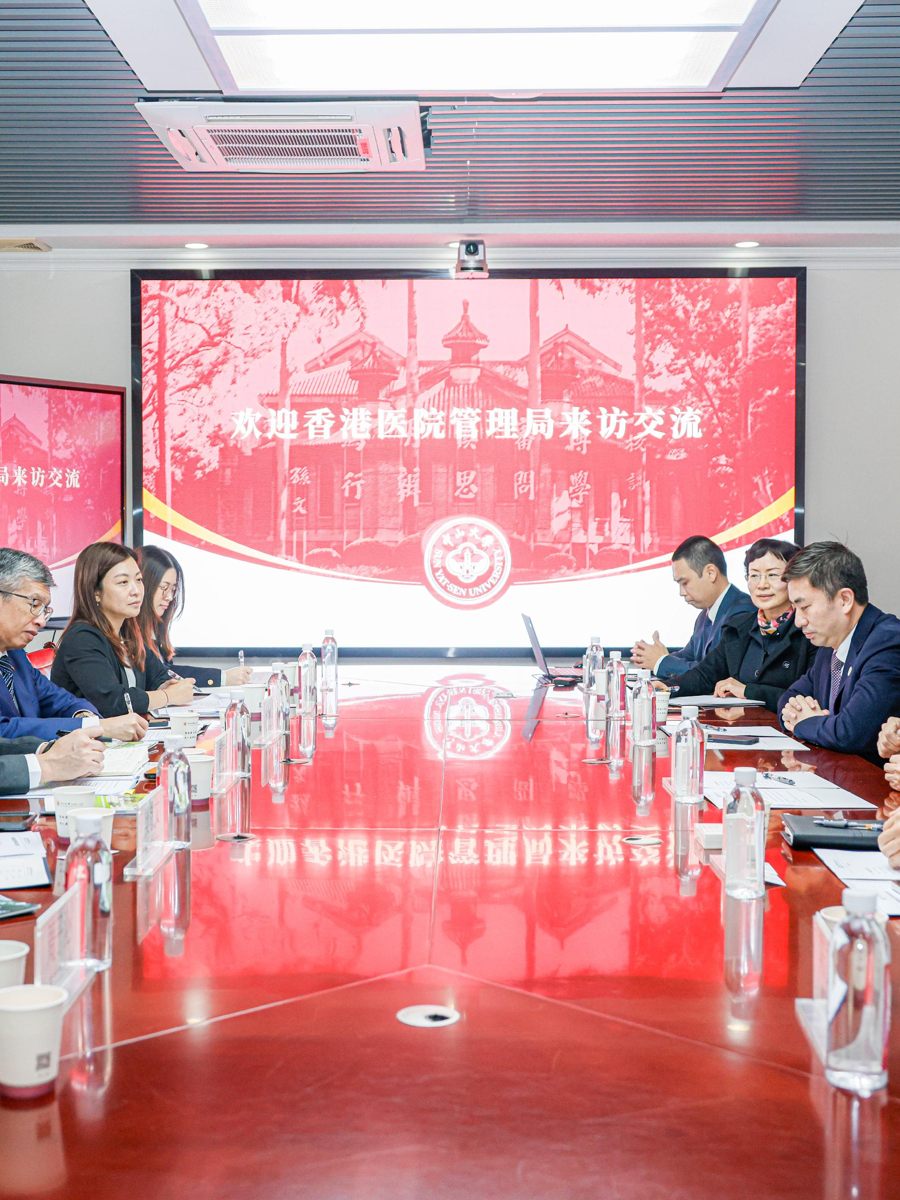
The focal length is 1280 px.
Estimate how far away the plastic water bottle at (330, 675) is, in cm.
461.7
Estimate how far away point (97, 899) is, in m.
1.646
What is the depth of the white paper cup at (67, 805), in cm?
228.5
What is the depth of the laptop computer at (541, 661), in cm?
565.2
